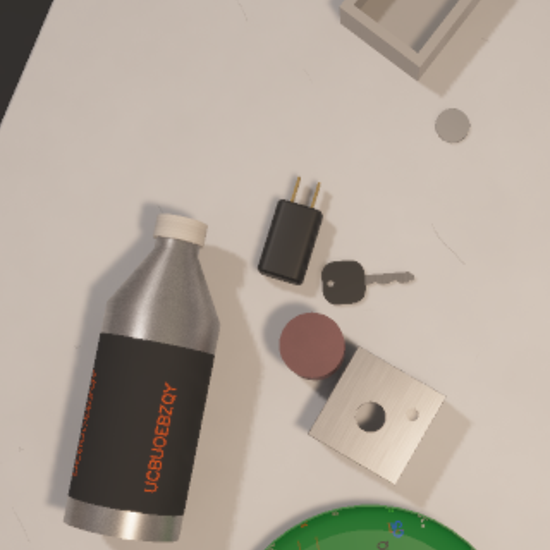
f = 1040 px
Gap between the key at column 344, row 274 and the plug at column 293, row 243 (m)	0.009
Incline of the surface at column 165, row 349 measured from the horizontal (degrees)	20
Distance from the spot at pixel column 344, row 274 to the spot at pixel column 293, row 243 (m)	0.038
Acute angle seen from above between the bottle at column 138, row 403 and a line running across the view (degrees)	79
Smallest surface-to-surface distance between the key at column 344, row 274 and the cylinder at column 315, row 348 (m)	0.011
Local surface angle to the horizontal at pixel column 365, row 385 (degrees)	0
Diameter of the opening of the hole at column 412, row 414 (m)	0.008
